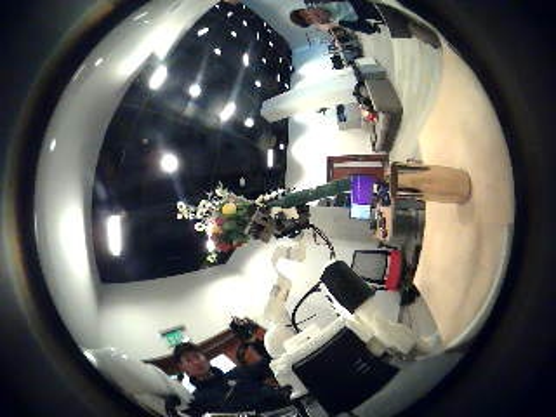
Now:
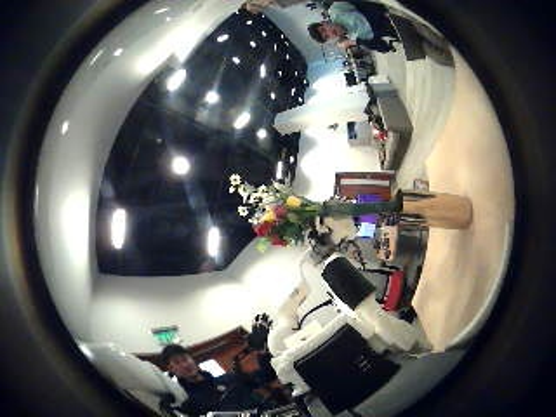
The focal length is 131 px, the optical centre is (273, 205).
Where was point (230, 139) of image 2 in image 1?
[217, 131]
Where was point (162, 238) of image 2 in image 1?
[159, 239]
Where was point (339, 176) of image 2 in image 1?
[331, 160]
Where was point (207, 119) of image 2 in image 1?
[193, 113]
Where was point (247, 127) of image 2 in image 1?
[234, 118]
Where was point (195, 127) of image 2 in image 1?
[181, 123]
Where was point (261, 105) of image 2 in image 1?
[247, 94]
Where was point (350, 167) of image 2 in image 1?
[341, 150]
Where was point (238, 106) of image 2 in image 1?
[224, 97]
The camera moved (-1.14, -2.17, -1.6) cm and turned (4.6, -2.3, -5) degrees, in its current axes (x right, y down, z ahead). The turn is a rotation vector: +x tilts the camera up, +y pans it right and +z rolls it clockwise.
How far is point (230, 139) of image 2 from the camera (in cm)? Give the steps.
Match in image 1: (217, 131)
Lens distortion: too large to triangulate
Depth ≈ 296.7 cm
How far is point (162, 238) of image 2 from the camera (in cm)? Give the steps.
Match in image 1: (159, 239)
Lens distortion: too large to triangulate
Depth ≈ 207.8 cm
